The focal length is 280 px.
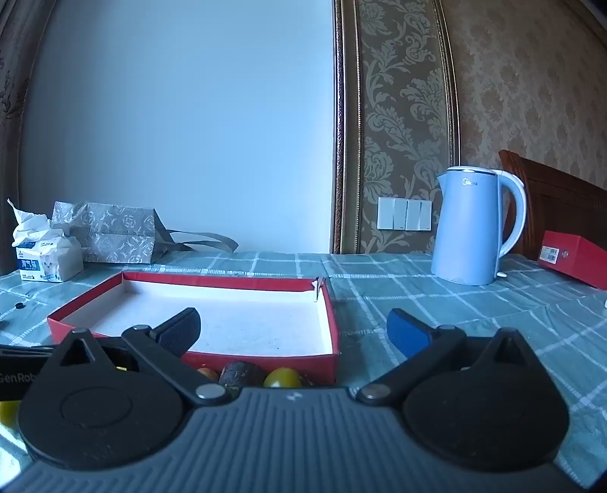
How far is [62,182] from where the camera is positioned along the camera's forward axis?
760 mm

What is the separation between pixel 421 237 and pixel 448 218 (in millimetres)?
277

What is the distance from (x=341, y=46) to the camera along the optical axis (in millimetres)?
658

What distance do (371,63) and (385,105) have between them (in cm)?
13.7

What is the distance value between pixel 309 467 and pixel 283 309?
0.338 metres

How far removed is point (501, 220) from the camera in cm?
45.7

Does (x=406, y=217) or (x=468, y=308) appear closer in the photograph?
(x=468, y=308)

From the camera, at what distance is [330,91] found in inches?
29.44

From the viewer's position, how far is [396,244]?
77.6 centimetres

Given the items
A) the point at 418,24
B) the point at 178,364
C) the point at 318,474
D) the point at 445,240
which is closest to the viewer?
the point at 318,474

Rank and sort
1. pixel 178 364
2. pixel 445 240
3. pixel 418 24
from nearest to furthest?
pixel 178 364 → pixel 445 240 → pixel 418 24

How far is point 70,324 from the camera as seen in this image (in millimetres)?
250

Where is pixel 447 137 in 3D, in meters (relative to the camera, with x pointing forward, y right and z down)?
(0.731, 0.470, -0.317)

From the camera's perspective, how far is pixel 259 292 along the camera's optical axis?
397 mm

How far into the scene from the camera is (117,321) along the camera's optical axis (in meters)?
0.298

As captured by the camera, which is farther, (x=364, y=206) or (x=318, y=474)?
(x=364, y=206)

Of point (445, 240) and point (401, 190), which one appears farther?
point (401, 190)

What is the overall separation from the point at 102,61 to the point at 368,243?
3.687 ft

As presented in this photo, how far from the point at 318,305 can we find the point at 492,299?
1.025ft

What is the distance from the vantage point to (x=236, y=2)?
2.226 feet

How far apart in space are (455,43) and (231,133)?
0.878 metres

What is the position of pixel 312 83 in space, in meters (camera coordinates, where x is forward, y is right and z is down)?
(0.743, 0.055, -0.468)

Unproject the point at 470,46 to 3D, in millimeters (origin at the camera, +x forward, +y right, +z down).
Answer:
(714, 671, -736)
